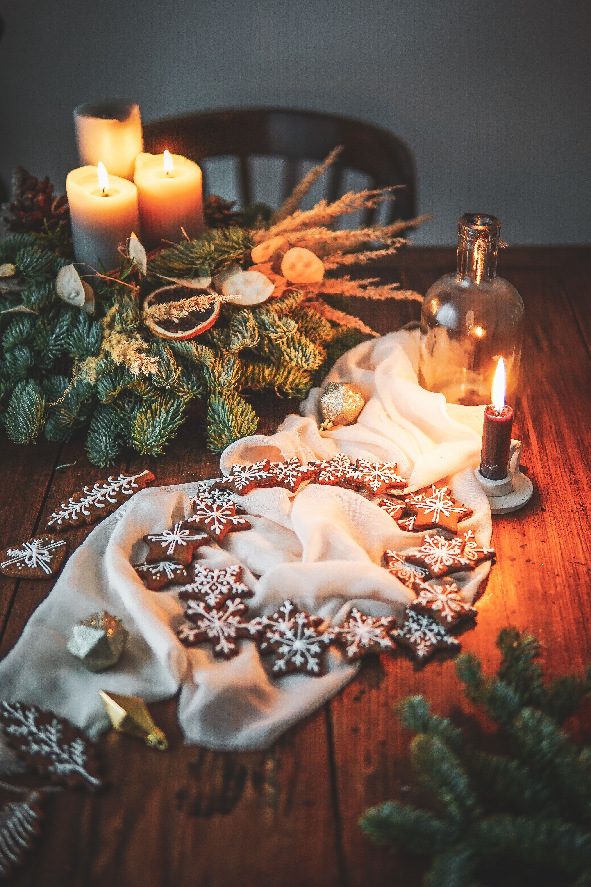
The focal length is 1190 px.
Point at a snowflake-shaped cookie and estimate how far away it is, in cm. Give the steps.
Position in the image: (218, 627)
Edges: (180, 626), (260, 627)
Size in pixels = √((260 − 180)² + (627 − 626)²) = 80 px
True size ≈ 6.4 cm
Depth = focal length × true size / size in pixels = 1190 × 6.4 / 80 = 95.2 cm
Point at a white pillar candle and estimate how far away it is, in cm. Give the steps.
Position in the image: (100, 216)
Edges: (95, 166), (107, 270)
Size in pixels = √((107 − 95)² + (270 − 166)²) = 105 px
True size ≈ 10.5 cm
Depth = focal length × true size / size in pixels = 1190 × 10.5 / 105 = 119.0 cm
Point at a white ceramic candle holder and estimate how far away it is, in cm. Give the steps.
Position in the image: (508, 485)
Edges: (500, 513), (520, 441)
Size in pixels = √((520 − 500)² + (513 − 441)²) = 75 px
True size ≈ 7.0 cm
Depth = focal length × true size / size in pixels = 1190 × 7.0 / 75 = 111.1 cm
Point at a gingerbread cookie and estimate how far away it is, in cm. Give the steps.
Position in the image: (98, 499)
Edges: (47, 525), (151, 474)
Size in pixels = √((151 − 47)² + (525 − 474)²) = 116 px
True size ≈ 10.8 cm
Depth = focal length × true size / size in pixels = 1190 × 10.8 / 116 = 110.8 cm
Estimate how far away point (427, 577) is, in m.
1.012
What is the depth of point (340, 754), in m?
0.894
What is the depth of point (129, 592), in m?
0.977
